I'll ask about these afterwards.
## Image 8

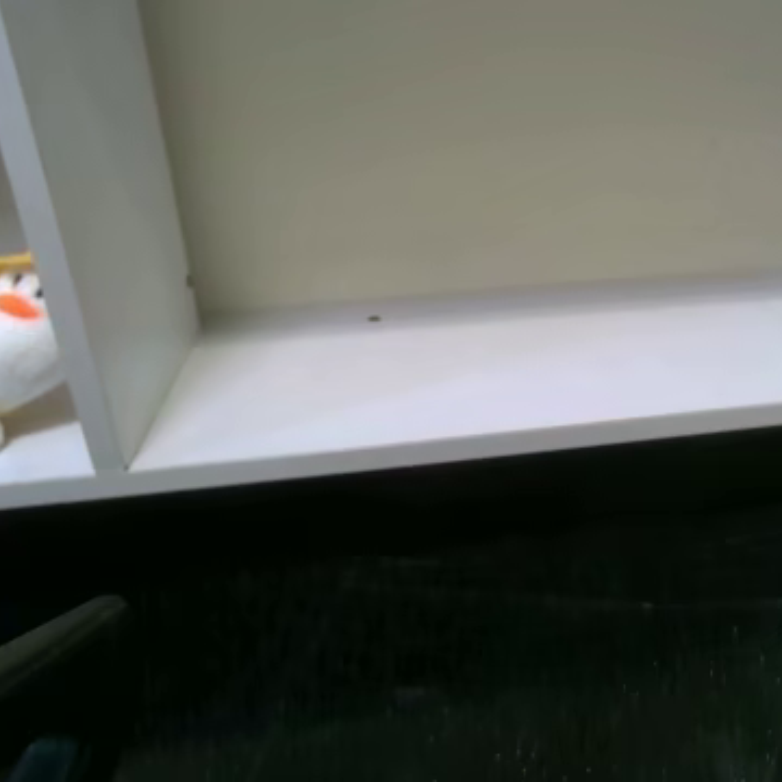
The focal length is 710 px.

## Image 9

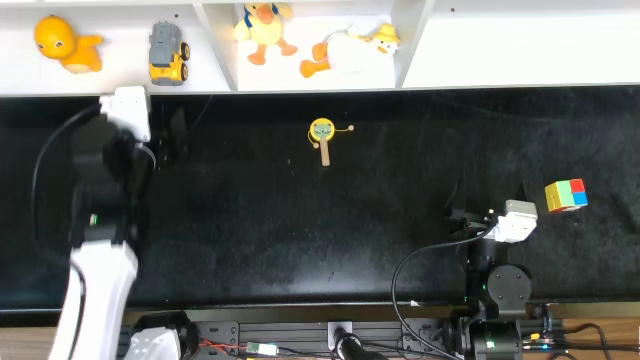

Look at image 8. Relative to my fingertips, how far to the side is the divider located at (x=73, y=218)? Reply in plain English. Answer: For the divider located at (x=73, y=218): 0.157 m left.
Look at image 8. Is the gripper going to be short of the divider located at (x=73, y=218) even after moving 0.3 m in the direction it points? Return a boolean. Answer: False
